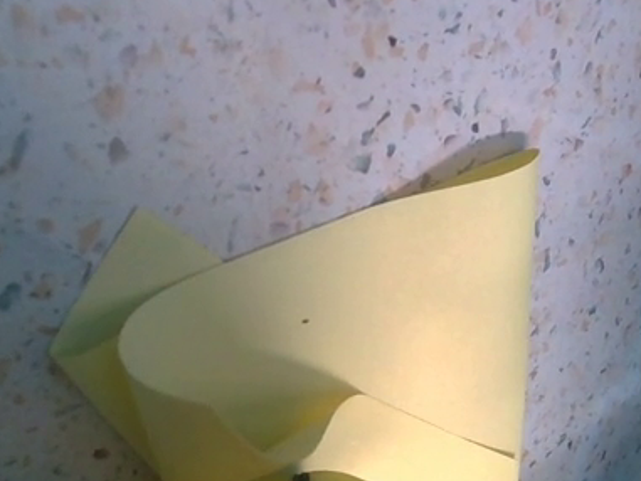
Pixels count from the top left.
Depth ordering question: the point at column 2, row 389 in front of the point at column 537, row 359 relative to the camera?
yes
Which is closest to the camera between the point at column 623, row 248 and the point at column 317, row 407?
the point at column 317, row 407
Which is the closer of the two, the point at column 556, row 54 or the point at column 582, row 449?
the point at column 556, row 54
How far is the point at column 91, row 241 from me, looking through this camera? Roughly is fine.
6 cm
